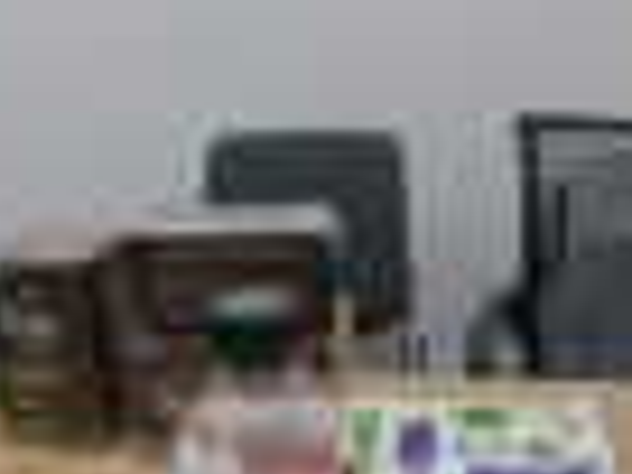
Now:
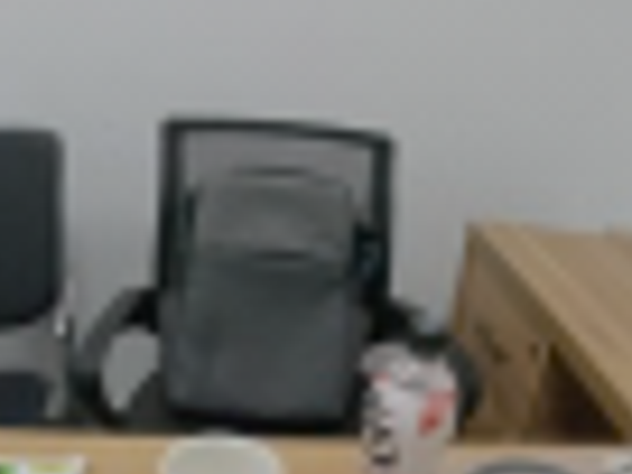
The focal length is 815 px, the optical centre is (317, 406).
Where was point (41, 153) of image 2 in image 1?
[383, 153]
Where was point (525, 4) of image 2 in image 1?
out of view
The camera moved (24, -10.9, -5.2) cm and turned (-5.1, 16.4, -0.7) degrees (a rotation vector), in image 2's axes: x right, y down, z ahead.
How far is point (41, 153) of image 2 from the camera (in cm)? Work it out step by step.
In image 1: (383, 153)
Lens distortion: too large to triangulate
Estimated depth ≈ 141.0 cm
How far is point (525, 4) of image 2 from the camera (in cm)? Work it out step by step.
In image 1: out of view, so can't triangulate
Estimated depth ≈ 162.0 cm
